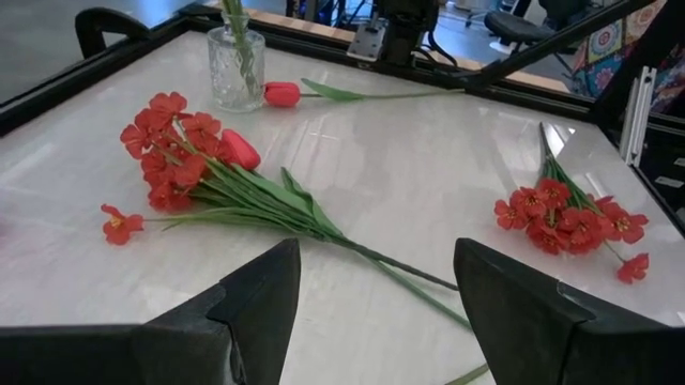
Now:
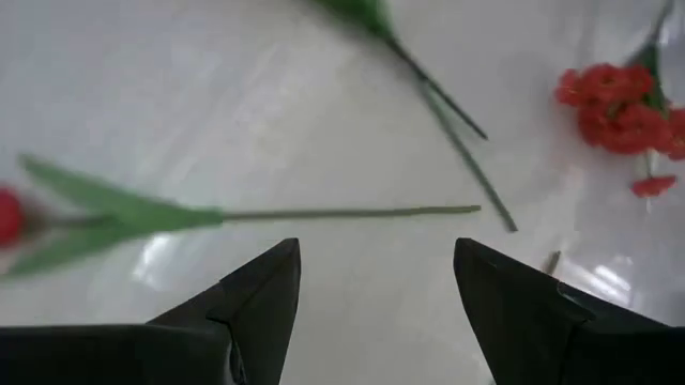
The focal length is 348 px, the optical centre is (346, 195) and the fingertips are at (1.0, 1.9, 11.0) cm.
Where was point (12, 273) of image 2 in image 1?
out of view
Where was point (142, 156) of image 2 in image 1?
out of view
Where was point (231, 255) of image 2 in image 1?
out of view
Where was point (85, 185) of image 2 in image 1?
out of view
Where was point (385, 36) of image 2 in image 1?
[330, 237]
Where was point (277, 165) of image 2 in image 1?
out of view
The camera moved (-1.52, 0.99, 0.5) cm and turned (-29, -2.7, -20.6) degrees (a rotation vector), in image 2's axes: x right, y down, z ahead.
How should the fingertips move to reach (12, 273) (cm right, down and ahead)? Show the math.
Match in image 1: out of view, so can't triangulate
Depth ≈ 16.7 cm
Right of the camera ≈ -16.2 cm
Down from the camera ≈ 3.8 cm
From the fingertips = (right, down, depth) − fingertips = (-16.2, 3.8, 16.7) − (1.0, 1.9, 11.0) = (-17.2, 1.9, 5.7) cm
Between the fingers? no
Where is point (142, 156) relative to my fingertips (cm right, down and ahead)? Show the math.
Match in image 1: out of view, so can't triangulate
Depth ≈ 20.4 cm
Right of the camera = (x − centre x) × depth / focal length = (142 − 346) × 20.4 / 348 = -12.0 cm
Down from the camera = (y − centre y) × depth / focal length = (156 − 195) × 20.4 / 348 = -2.3 cm
From the fingertips = (right, down, depth) − fingertips = (-12.0, -2.3, 20.4) − (1.0, 1.9, 11.0) = (-13.0, -4.2, 9.4) cm
Between the fingers? no
